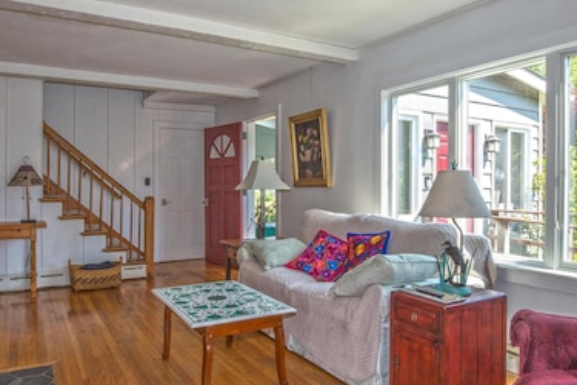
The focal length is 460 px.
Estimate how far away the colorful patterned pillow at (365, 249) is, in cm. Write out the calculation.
Edges: (346, 240), (390, 240)
Physical size ≈ 31.4 cm
Size in pixels = 390 − 346 = 44 px
Distance from the camera = focal length × physical size ÷ size in pixels = 460 × 31.4 ÷ 44 = 328.3 cm
